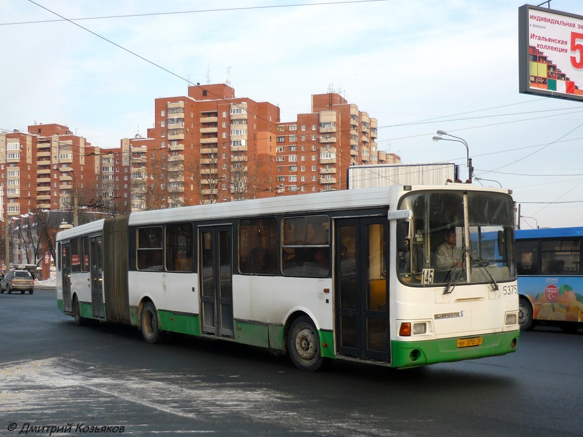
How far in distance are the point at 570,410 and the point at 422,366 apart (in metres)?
3.60

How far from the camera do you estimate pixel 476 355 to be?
30.1 ft

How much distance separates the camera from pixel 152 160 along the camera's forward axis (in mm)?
58062

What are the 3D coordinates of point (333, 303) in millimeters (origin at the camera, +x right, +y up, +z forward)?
(606, -1216, 9836)

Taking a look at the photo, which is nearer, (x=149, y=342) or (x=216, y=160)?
(x=149, y=342)

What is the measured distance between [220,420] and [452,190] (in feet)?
14.2

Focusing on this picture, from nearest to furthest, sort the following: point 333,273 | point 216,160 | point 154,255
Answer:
1. point 333,273
2. point 154,255
3. point 216,160

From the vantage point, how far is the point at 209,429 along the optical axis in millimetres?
6844

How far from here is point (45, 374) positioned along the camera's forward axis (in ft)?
34.7

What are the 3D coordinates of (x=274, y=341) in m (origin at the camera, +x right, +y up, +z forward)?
(-0.28, -1.96, 10.99)

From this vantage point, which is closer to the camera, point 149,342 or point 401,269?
point 401,269

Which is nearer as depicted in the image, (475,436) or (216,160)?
(475,436)

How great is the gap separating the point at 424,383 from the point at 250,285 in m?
3.52

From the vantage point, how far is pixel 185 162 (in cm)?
7806

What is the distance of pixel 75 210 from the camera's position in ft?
135

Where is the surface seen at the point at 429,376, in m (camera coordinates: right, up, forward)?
(1.99, -2.28, 9.91)

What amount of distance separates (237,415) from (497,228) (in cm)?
465

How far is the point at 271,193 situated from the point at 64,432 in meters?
62.5

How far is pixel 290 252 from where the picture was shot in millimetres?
10820

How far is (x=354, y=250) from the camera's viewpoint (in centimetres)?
966

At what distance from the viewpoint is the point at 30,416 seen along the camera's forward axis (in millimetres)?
7645

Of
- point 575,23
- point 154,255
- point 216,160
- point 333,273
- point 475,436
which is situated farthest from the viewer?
point 216,160

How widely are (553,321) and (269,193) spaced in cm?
5162
